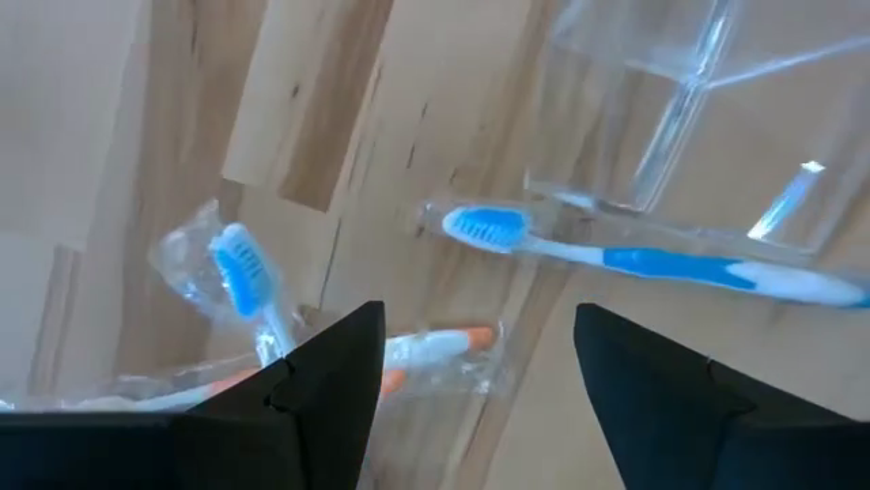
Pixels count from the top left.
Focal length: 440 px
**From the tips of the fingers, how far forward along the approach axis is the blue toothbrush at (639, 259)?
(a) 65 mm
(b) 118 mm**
a

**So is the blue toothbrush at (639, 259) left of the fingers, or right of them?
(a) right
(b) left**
a

